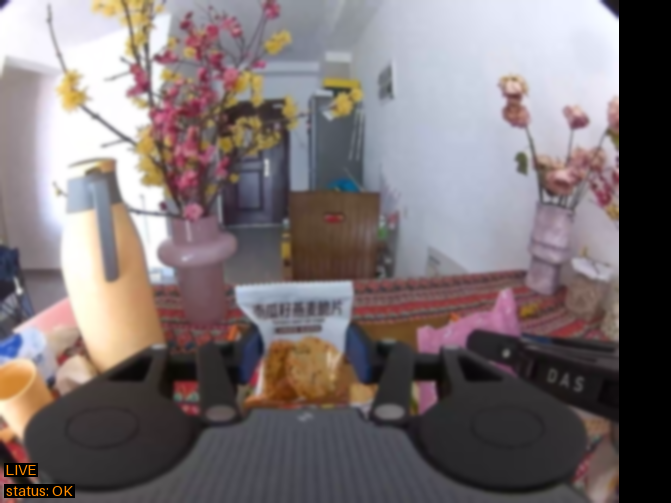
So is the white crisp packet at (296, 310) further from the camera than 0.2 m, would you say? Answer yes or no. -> No.
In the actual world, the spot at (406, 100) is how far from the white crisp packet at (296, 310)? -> 2.07 m.
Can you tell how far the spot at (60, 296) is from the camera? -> 2.05 m.
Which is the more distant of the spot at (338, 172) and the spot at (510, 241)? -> The spot at (338, 172).
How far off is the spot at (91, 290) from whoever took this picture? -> 0.30 m.
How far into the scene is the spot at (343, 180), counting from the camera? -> 3.03 m.
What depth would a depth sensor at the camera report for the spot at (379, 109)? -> 2.30 m.
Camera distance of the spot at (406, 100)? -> 1.72 m.
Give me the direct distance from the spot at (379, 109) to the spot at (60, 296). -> 3.52 m.
